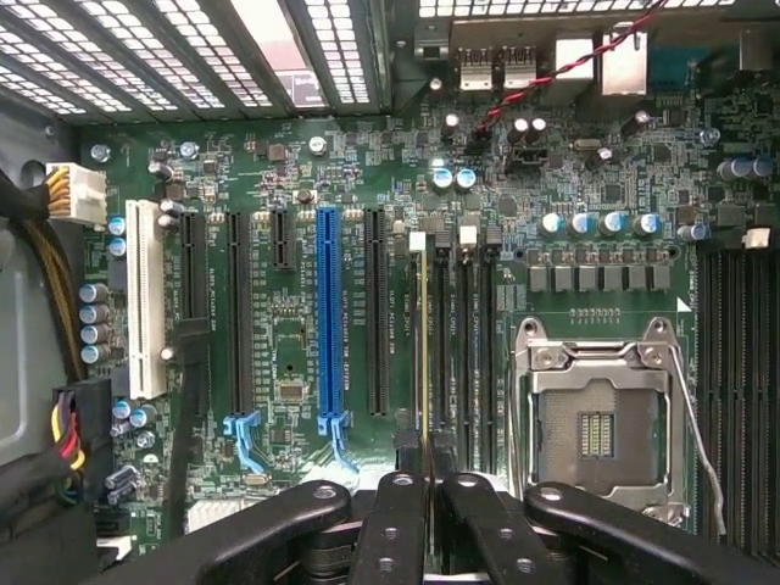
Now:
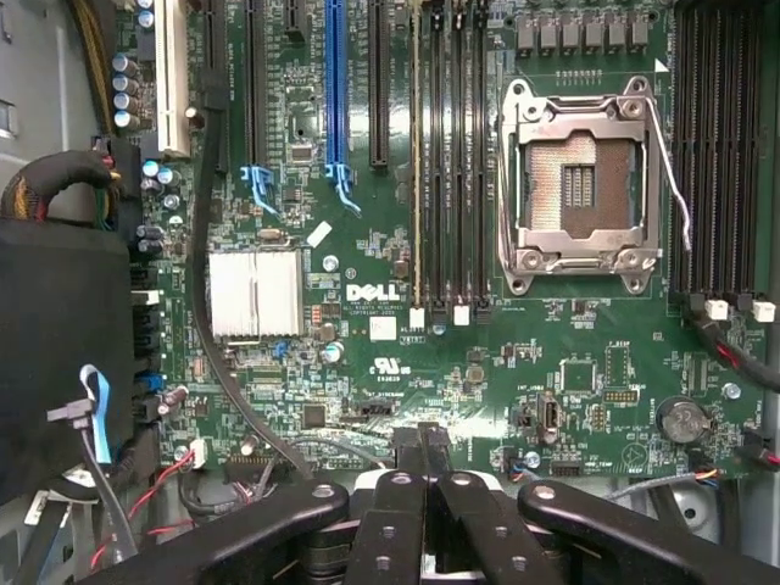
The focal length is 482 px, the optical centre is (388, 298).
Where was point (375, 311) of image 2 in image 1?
hidden
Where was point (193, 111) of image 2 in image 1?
[169, 353]
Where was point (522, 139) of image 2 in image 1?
[535, 388]
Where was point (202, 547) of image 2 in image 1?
on the gripper
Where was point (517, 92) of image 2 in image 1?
[529, 330]
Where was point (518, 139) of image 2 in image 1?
[531, 386]
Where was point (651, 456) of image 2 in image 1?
out of view
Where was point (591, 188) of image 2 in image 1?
[610, 436]
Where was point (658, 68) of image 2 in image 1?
[681, 308]
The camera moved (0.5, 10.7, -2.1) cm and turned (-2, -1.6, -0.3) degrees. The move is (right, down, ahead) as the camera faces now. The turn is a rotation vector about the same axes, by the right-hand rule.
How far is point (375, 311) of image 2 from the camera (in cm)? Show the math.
Match in image 1: hidden, so can't triangulate
Depth: about 24.2 cm
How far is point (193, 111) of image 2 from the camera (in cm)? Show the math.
Match in image 1: (169, 353)
Lens distortion: small
Corrected for the turn = (169, 353) rotated by (2, 1.6, 0.3) degrees = (185, 334)
Shift in y = 334 - 111 = 223 px
Pixels from centre = 334 - 298 = 36 px
Depth = (focal length * move down - pixels from centre * move ahead) / shift = (482 * 10.7 - 36 * (-2.1)) / 223 = (5157.4 - (-75.6)) / 223 = 5233 / 223 = 23.5 cm
